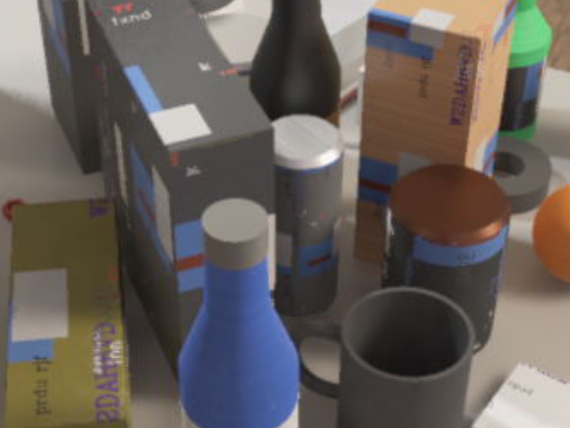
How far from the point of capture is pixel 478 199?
773mm

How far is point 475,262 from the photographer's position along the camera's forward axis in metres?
0.762

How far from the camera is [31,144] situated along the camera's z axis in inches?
39.20

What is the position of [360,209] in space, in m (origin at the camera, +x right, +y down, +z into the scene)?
(0.051, -0.003, 0.866)

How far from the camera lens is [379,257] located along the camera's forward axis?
885 mm

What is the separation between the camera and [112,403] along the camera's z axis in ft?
2.290

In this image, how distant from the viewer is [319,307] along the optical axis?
33.16 inches

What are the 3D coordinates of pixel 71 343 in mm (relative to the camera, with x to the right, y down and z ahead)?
(-124, 75, 733)

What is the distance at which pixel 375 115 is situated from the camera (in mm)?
812

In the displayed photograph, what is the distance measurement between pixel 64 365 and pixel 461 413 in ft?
0.757

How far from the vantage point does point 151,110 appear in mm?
693

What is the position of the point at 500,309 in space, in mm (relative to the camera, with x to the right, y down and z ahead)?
(144, 64, 858)

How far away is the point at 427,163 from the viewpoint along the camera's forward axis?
817 millimetres
